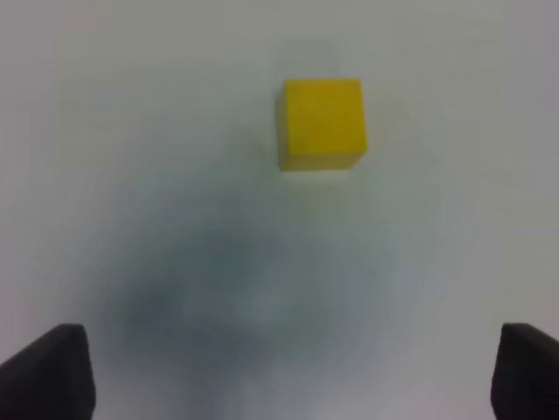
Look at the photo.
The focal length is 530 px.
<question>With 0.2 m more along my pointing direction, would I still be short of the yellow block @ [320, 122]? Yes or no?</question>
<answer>no</answer>
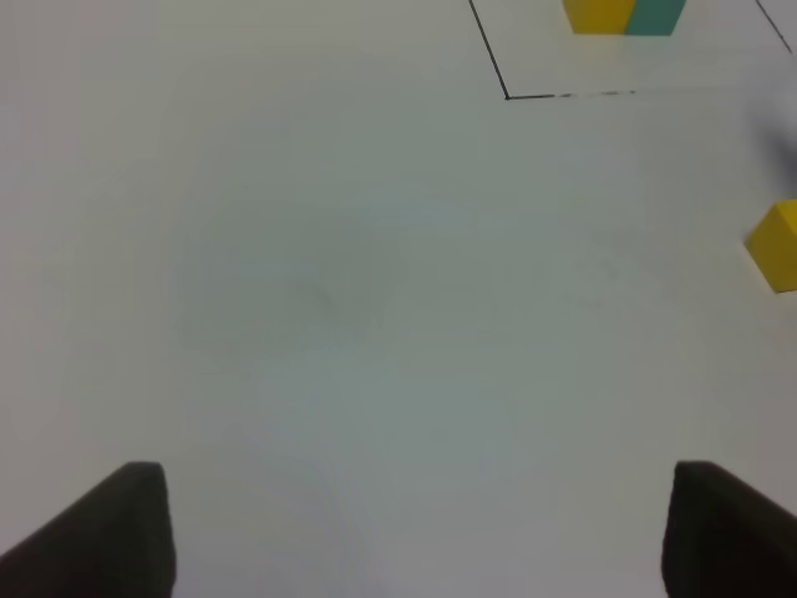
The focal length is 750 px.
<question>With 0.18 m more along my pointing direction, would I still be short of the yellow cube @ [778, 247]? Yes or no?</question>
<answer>yes</answer>
